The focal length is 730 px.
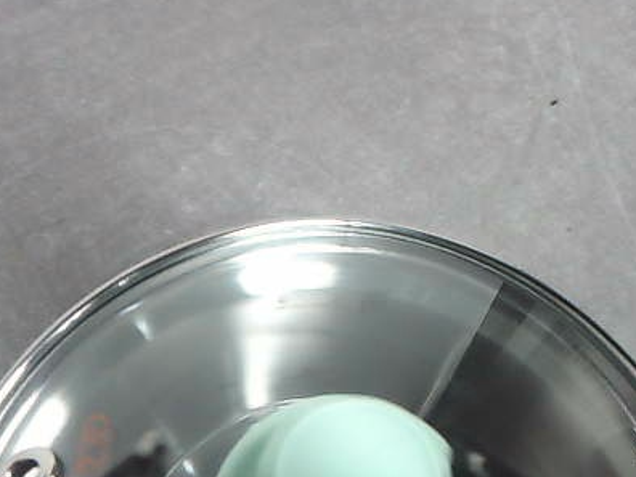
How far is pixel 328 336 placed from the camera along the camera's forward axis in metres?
0.172

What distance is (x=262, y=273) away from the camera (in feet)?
0.560

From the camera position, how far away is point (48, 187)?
36.9 cm

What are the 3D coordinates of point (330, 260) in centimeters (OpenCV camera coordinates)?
(0.3, 0.5, 17.4)

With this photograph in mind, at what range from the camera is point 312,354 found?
0.561 feet

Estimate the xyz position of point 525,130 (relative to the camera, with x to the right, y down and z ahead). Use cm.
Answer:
(11.4, -5.9, 40.7)

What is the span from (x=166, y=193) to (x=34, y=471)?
0.773 feet

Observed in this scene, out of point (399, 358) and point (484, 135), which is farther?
point (484, 135)

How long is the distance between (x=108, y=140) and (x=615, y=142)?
27.3 cm

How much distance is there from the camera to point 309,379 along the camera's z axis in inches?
6.67

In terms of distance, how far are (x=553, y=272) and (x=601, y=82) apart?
141 millimetres

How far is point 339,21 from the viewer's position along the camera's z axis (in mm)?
452

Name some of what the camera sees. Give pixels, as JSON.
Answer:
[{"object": "glass lid", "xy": [313, 305]}]

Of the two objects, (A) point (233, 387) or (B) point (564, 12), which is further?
(B) point (564, 12)

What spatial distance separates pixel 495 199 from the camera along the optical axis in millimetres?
378

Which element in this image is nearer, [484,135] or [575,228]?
[575,228]

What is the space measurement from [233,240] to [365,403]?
0.067m

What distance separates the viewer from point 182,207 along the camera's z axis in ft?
1.199
